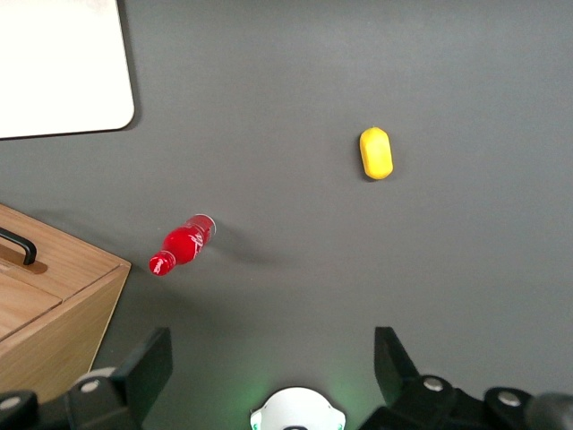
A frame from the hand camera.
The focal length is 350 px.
**Question:** For a viewer looking at a mirror reflection of this photo, which item sits on the right-hand side, the lemon seen at [376, 152] or the bottle seen at [183, 245]?
**Answer:** The bottle.

**Question:** To drag the lemon seen at [376, 152] away from the bottle seen at [183, 245], should I pull it rightward in the picture?
**Answer:** Yes.

